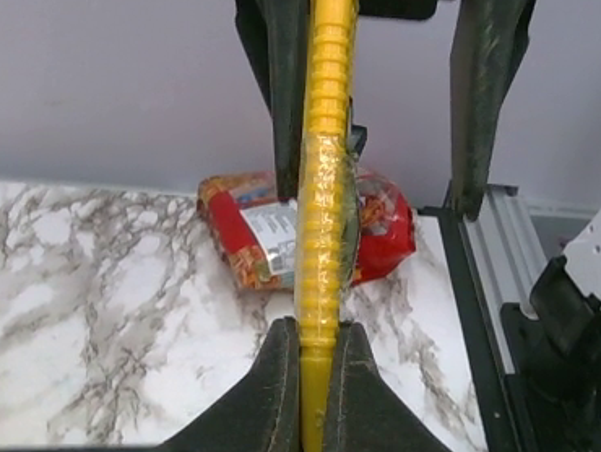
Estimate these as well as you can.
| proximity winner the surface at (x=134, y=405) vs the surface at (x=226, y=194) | the surface at (x=134, y=405) |
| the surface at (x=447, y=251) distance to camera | 73.5cm |
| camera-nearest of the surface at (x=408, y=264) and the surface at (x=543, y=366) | the surface at (x=543, y=366) |
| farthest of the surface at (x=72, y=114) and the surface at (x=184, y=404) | the surface at (x=72, y=114) |
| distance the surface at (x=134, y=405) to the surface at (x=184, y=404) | 4.2cm |
